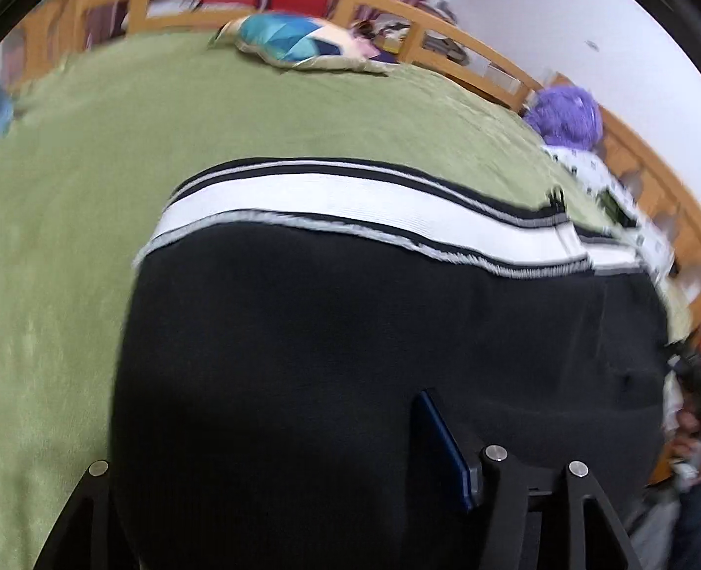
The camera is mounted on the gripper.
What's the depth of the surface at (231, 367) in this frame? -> ~95 millimetres
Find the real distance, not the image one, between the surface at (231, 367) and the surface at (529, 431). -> ~143 millimetres
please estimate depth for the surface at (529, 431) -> ~122 millimetres
